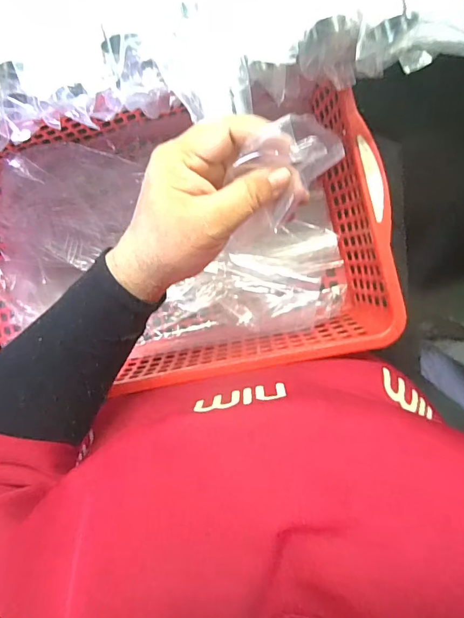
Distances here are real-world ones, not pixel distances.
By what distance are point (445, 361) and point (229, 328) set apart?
37.5cm

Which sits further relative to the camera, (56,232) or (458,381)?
(458,381)

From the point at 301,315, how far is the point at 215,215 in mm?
223

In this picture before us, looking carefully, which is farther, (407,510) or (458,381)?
(458,381)

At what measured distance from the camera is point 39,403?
0.879 feet

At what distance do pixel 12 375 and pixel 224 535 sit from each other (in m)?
0.161

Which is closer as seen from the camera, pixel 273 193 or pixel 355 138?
pixel 273 193

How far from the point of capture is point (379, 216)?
33.3 cm

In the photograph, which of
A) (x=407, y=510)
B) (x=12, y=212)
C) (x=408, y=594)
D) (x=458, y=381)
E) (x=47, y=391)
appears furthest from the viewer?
(x=458, y=381)

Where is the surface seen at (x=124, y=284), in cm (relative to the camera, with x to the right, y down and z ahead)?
(-6.7, -1.6, 25.1)

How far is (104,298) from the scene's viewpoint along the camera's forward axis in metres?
0.259

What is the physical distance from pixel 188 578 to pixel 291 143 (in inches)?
8.52

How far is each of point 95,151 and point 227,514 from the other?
35.0cm

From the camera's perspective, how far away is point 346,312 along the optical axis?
424 mm

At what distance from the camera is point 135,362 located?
41.8 centimetres

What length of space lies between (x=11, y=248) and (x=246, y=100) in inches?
12.03

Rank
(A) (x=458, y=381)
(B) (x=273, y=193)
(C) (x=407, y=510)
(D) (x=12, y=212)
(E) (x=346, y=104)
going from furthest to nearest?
(A) (x=458, y=381), (D) (x=12, y=212), (E) (x=346, y=104), (B) (x=273, y=193), (C) (x=407, y=510)

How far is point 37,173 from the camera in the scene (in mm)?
397

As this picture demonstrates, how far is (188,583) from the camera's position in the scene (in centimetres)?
20.4

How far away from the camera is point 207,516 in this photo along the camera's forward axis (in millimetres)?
226

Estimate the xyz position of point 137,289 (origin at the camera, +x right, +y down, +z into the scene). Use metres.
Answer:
(-0.059, -0.013, 0.253)

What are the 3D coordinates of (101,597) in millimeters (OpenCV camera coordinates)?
(-60, 126, 202)

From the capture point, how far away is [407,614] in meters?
0.183
